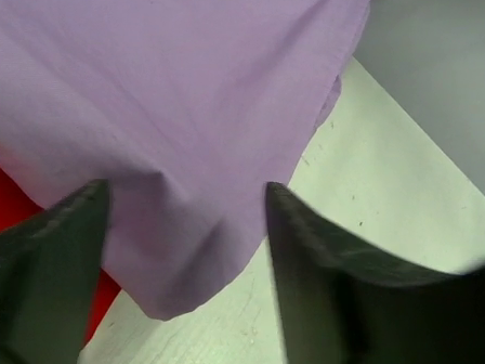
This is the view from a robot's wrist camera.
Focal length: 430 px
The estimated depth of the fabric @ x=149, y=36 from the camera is 0.240 m.
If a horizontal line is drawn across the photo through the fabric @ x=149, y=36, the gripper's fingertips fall below it.
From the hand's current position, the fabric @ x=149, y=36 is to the left.
